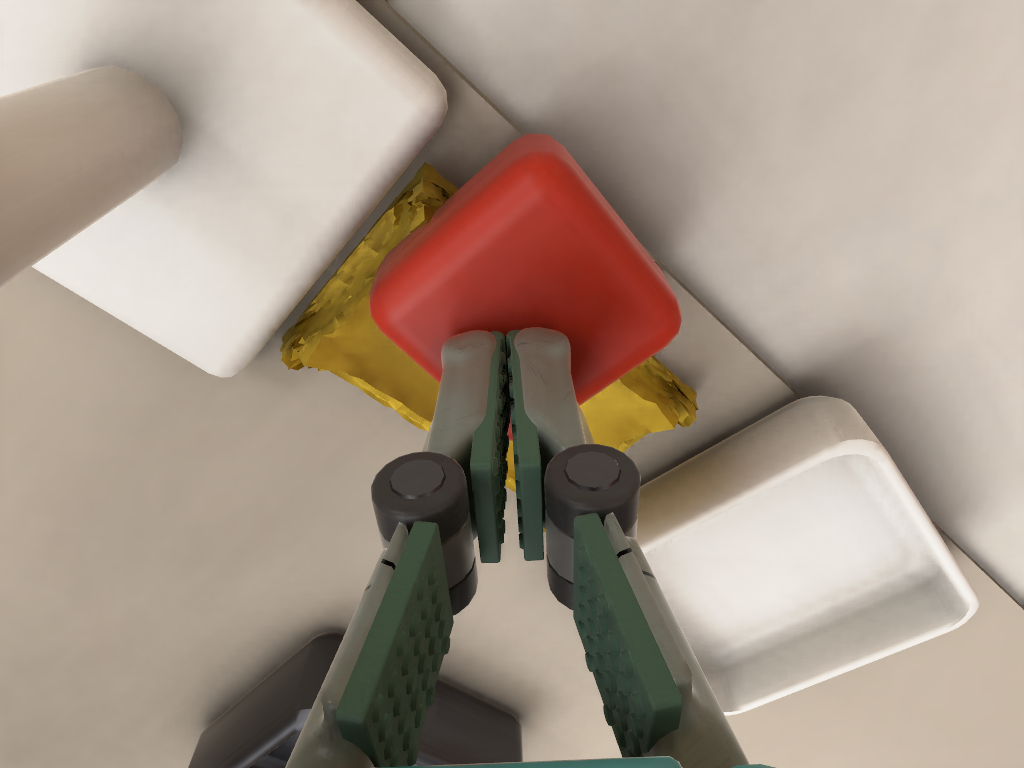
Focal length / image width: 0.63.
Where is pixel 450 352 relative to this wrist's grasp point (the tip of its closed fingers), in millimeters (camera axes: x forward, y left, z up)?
(-3, 12, 12)

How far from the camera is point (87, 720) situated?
0.927 ft

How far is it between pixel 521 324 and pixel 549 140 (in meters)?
0.039

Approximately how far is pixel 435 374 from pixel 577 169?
5.4 cm

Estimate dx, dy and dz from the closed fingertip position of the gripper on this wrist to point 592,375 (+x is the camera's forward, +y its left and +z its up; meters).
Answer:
(0.012, -0.019, 0.008)

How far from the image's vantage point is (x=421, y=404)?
18.1 cm

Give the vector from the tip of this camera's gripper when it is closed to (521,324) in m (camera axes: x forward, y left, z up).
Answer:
(0.004, -0.003, 0.019)

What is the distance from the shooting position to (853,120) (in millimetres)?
152

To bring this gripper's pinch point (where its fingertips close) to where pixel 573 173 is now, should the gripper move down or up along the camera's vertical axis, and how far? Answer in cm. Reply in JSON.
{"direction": "up", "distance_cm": 4.8}

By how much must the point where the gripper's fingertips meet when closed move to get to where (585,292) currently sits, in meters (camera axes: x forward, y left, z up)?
(0.000, -0.016, 0.025)

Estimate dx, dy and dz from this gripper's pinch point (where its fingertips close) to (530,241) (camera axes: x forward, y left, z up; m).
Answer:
(-0.006, -0.005, 0.034)

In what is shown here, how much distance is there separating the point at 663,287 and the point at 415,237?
0.183 feet

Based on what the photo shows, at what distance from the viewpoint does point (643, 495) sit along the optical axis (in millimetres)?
201

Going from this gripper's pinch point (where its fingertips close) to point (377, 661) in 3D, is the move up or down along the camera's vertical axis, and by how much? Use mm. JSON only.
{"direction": "down", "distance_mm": 27}

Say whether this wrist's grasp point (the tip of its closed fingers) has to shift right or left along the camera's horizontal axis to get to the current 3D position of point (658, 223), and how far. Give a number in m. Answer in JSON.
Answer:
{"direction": "right", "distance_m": 0.038}

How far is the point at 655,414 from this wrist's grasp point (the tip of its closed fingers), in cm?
5.8

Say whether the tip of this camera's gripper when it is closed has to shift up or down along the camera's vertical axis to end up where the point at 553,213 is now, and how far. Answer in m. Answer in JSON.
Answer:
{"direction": "up", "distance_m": 0.039}

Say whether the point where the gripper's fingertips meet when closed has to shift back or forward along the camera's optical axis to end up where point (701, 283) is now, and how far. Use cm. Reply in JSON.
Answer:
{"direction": "forward", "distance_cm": 3.9}

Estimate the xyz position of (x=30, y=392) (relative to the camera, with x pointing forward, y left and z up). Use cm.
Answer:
(18.6, 13.7, -0.2)

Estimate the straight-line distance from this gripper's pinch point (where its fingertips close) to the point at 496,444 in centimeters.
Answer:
2.1
